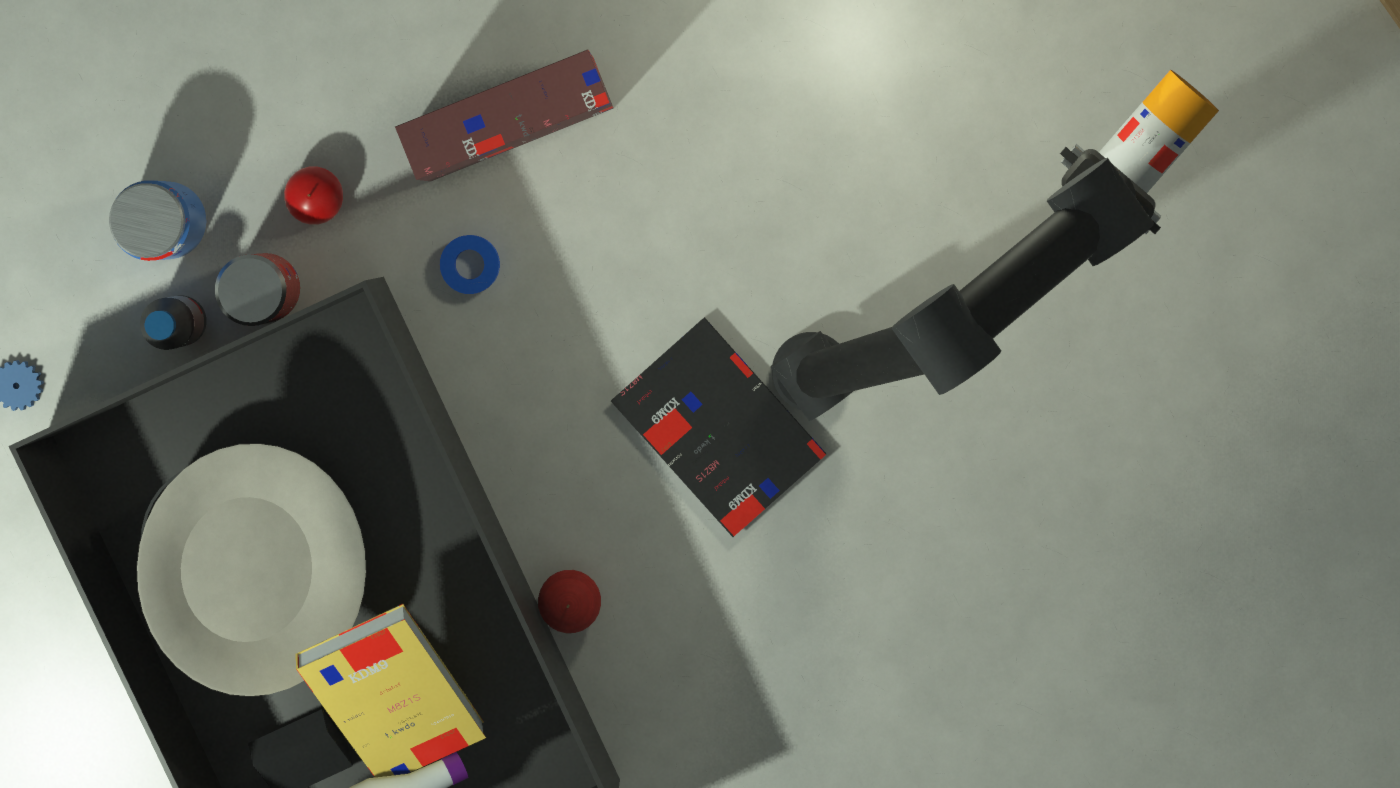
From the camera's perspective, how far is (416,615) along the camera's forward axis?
118.63 inches

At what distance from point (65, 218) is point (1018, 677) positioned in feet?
3.73

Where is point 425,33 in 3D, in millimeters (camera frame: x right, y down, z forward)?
(-292, -384, 2976)

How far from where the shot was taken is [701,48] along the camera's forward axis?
2978mm

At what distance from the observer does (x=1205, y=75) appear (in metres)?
2.98

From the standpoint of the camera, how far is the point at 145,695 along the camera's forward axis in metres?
2.89

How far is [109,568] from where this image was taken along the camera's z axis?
2.98 m

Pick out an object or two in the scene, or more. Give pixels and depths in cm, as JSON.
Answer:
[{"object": "book", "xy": [390, 694], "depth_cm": 284.0}, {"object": "gear", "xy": [24, 382], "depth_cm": 298.7}]

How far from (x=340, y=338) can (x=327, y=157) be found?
0.19 metres

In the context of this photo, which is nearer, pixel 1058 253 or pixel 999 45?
pixel 1058 253

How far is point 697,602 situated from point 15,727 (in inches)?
29.54

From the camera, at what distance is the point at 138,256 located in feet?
9.41

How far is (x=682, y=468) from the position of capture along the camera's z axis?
117.79 inches

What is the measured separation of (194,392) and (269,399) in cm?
8.1

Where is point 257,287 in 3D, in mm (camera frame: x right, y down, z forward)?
(-457, -110, 2883)

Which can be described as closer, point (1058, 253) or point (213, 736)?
point (1058, 253)

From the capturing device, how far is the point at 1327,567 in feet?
9.89
